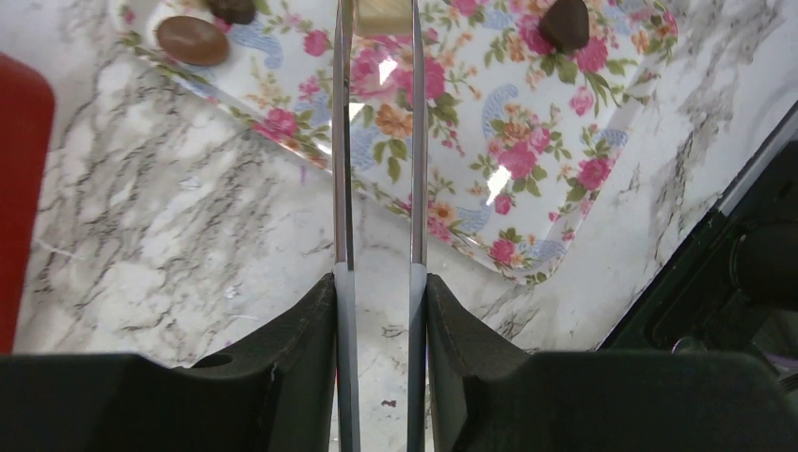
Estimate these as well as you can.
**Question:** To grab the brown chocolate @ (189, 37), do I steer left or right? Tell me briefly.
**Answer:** Left!

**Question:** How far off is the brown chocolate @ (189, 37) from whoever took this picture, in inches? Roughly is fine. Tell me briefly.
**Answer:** The brown chocolate @ (189, 37) sits about 9in away.

